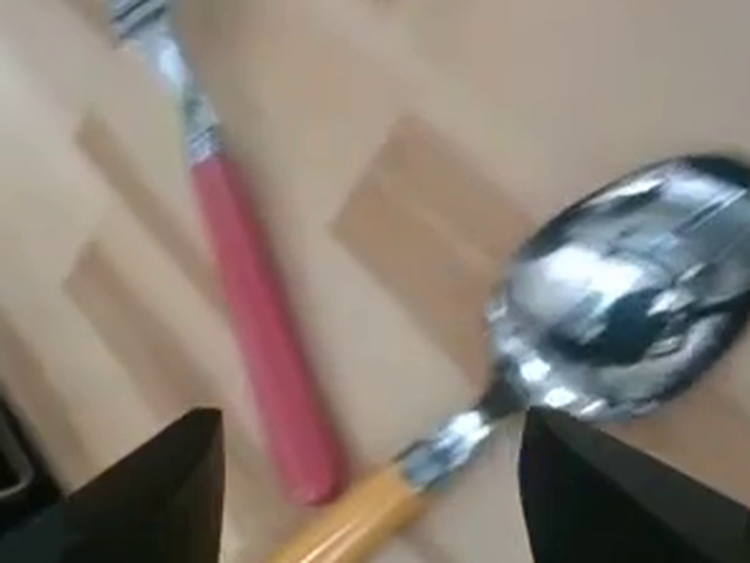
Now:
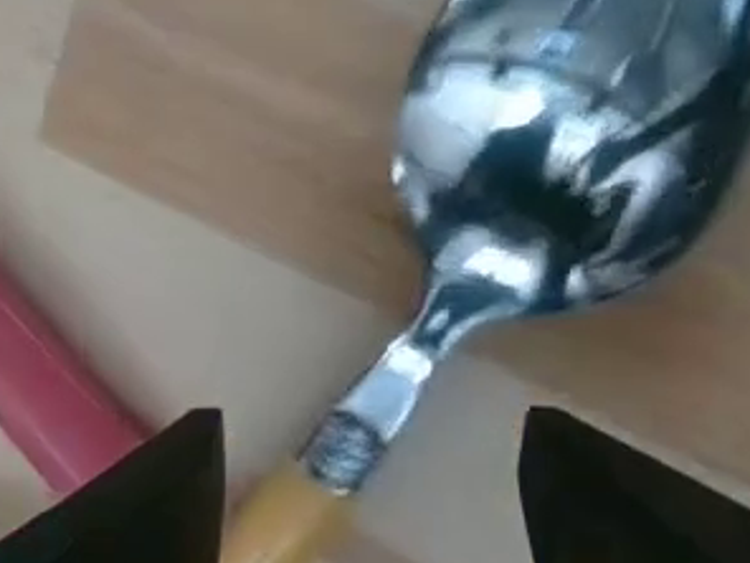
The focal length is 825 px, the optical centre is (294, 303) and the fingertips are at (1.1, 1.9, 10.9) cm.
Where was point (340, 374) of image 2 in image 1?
[436, 417]
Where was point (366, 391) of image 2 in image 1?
[446, 433]
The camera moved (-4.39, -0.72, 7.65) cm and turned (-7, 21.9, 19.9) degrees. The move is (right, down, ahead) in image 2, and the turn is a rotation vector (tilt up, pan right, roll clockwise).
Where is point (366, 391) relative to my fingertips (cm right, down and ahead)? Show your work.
Match in image 1: (446, 433)
Lens distortion: small
With the camera's turn undone = (446, 433) rotated by (7, -21.9, -19.9) degrees = (150, 328)
Parallax in x = 150 - 366 = -216 px
Pixels from centre = 150 - 294 = -144 px
Depth = (focal length × move right - pixels from centre × move ahead) / parallax = (825 × (-4.39) - (-144) × 7.65) / (-216) = (-3621.75 - (-1101.6)) / (-216) = -2520.15 / (-216) = 11.7 cm
Right of the camera = (x - centre x) × depth / focal length = (366 - 294) × 11.7 / 825 = 1.0 cm
Down from the camera = (y - centre y) × depth / focal length = (391 - 303) × 11.7 / 825 = 1.2 cm
Offset = (right, down, depth) - fingertips = (1.0, 1.2, 11.7) - (1.1, 1.9, 10.9) = (-0.1, -0.7, 0.8) cm
Would the fingertips close on that exact spot? maybe
